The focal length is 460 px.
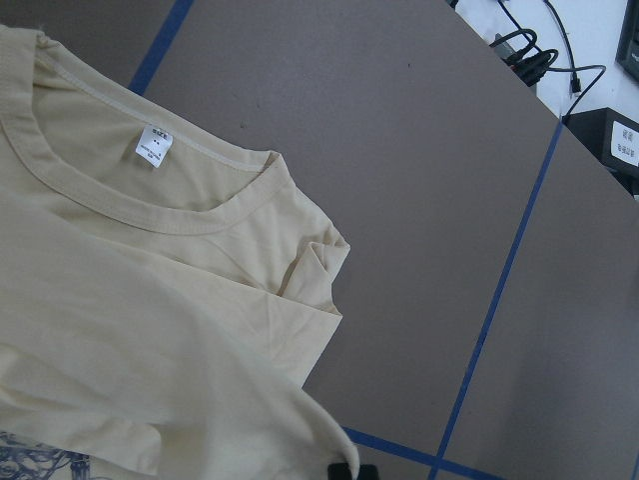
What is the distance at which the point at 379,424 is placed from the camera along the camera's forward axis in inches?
16.88

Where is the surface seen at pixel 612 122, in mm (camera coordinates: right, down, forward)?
(416, -171, 658)

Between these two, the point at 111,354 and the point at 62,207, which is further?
the point at 62,207

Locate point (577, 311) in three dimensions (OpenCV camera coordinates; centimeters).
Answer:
(32.3, 8.6, 58.2)

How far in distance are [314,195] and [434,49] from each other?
0.193 m

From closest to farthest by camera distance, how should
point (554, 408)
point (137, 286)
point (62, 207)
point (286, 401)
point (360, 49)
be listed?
point (286, 401) → point (137, 286) → point (62, 207) → point (360, 49) → point (554, 408)

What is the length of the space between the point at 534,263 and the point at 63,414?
48.1 centimetres

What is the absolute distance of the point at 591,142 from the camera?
0.662 metres

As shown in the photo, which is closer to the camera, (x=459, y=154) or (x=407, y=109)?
(x=407, y=109)

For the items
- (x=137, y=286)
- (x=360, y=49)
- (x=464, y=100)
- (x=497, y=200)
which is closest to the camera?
(x=137, y=286)

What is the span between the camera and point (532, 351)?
1.768 ft

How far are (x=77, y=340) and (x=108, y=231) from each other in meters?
0.086

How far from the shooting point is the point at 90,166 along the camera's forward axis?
11.67 inches

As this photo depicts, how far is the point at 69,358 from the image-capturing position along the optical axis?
244 mm

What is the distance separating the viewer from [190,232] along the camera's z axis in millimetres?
330

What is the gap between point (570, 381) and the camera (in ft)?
1.907

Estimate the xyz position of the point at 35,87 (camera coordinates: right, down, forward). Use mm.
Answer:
(-172, -94, 279)

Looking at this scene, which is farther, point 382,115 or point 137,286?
point 382,115

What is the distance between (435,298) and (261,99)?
0.251 metres

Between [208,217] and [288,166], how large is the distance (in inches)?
3.10

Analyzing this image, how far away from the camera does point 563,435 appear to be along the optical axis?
1.899ft

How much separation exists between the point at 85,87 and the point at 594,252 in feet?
1.948

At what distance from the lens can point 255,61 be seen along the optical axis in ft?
1.151
